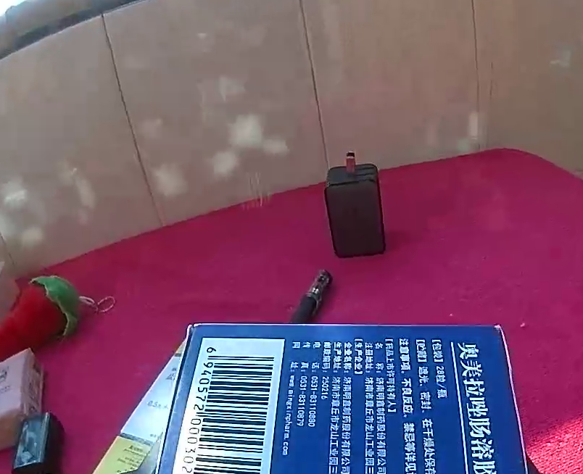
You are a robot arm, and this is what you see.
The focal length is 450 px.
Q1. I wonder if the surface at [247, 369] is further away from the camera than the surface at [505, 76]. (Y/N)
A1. N.

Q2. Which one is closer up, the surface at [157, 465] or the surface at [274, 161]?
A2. The surface at [157, 465].

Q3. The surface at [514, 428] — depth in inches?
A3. 3.0 inches.

